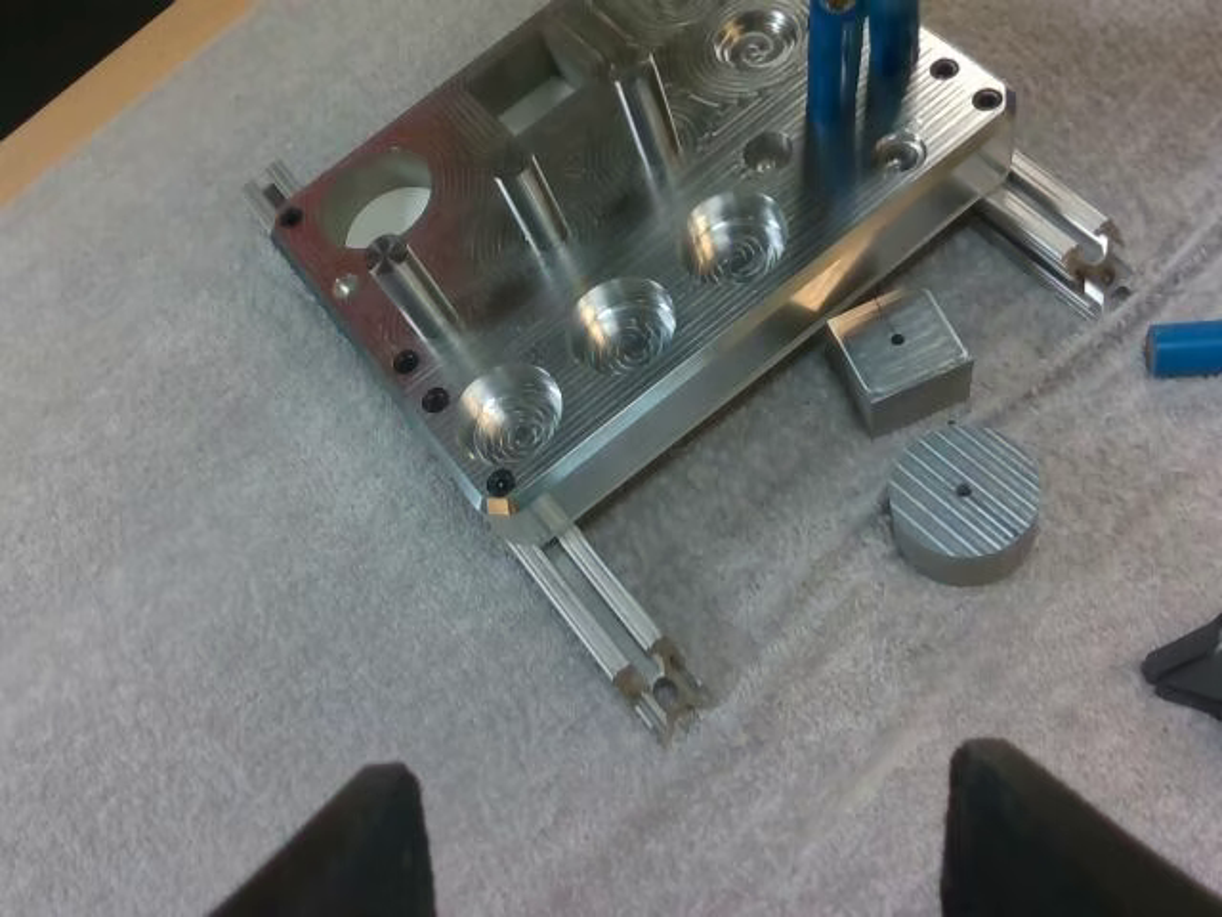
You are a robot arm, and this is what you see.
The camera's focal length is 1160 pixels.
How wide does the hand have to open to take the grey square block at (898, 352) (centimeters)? 4.2 centimeters
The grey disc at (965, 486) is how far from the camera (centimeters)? 39.6 centimeters
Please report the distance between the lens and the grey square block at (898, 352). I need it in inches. 16.6 inches
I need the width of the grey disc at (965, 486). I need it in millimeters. 47 millimeters
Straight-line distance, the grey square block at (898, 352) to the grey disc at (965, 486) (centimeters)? 5.7 centimeters
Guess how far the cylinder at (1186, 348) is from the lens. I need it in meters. 0.415 meters
